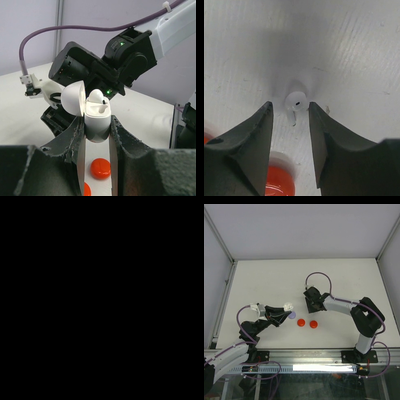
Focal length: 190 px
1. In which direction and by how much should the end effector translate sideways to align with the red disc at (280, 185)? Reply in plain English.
Estimate: 0.009 m left.
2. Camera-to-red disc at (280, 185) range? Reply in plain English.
Roughly 0.170 m.
